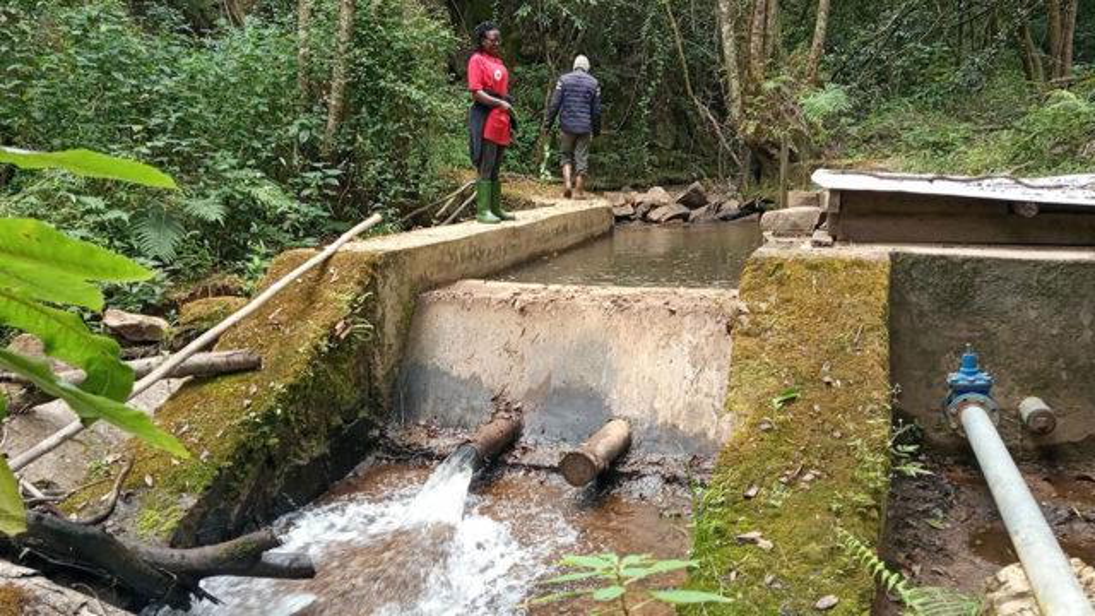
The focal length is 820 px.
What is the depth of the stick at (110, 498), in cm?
324.2
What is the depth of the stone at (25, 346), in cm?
474.2
